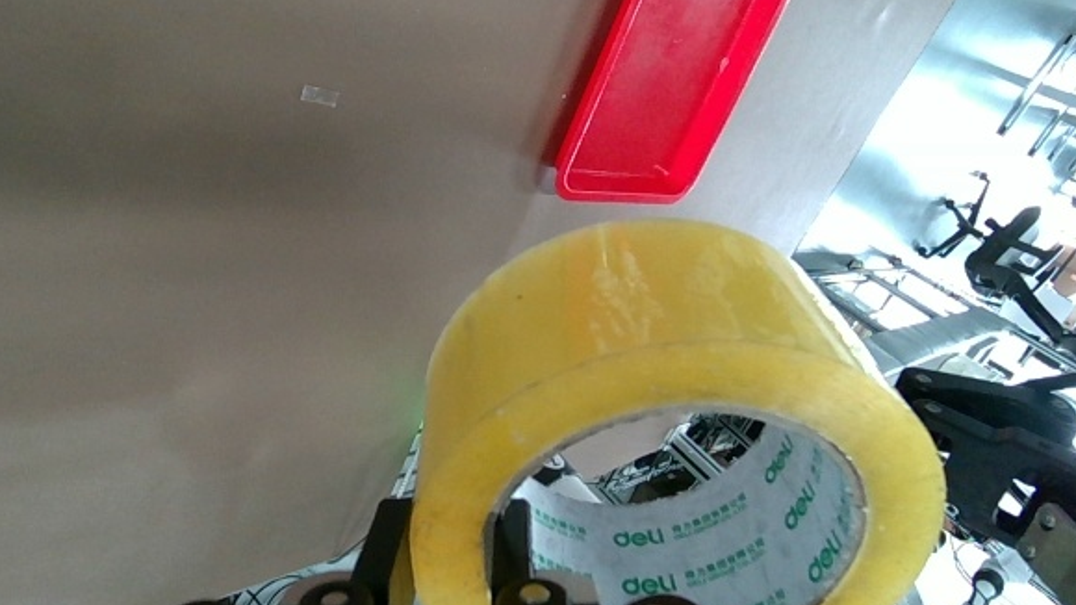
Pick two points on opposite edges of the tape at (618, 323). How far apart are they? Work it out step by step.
Actual size ~ 10.0 cm
Edges: (423, 437), (931, 446)
Apparent size = sqrt((931 - 423)**2 + (446 - 437)**2) = 508 px
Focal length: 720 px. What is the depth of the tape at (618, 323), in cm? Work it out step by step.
Depth = focal length * actual size / apparent size = 720 * 10.0 / 508 = 14.2 cm
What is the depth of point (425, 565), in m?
0.15
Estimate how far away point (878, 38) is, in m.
1.12
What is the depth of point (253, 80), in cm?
53.0
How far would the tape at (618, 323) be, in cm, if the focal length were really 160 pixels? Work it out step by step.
Depth = focal length * actual size / apparent size = 160 * 10.0 / 508 = 3.1 cm
